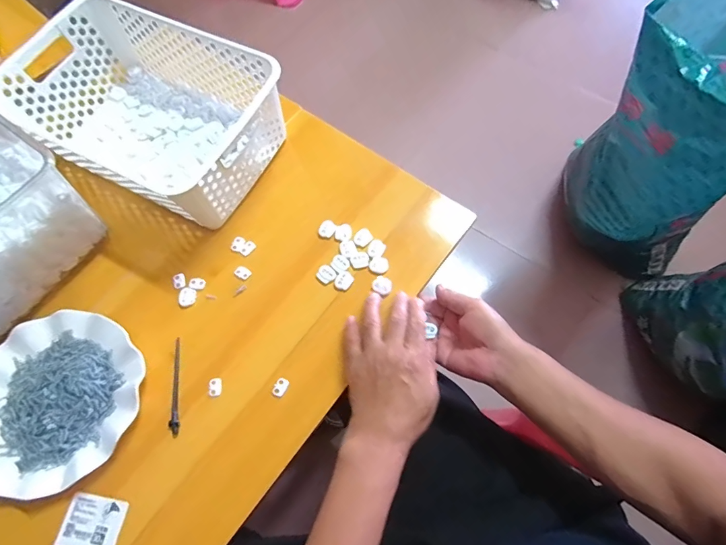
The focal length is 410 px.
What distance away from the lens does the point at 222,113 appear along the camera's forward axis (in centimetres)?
58.0

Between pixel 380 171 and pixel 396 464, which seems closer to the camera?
pixel 396 464

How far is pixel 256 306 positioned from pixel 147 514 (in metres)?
0.23

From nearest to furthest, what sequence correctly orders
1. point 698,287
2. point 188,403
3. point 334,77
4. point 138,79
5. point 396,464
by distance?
1. point 396,464
2. point 188,403
3. point 138,79
4. point 698,287
5. point 334,77

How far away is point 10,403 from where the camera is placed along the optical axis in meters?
0.46

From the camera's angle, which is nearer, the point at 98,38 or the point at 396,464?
the point at 396,464

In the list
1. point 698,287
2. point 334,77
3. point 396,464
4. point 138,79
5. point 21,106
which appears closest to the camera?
point 396,464

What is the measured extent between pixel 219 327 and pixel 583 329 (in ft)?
2.97

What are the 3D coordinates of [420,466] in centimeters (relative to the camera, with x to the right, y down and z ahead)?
(6.5, 21.7, 45.7)

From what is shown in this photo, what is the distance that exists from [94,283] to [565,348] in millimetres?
1035

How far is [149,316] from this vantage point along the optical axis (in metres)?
0.49

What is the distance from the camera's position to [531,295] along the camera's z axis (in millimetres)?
1072

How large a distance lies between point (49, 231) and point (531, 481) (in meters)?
0.60

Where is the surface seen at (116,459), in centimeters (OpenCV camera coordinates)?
(-24.7, 18.9, 42.9)

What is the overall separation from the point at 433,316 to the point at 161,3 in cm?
168.0

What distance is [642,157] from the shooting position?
644 millimetres

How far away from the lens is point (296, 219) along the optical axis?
0.53m

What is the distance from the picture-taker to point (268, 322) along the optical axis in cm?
48.8

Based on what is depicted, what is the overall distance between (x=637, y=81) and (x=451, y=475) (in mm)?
597

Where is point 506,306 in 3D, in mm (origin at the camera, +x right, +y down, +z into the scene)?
(394, 95, 1113)

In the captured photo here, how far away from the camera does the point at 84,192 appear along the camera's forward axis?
1.874ft

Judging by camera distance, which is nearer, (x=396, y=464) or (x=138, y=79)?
(x=396, y=464)

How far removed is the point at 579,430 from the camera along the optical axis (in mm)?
380
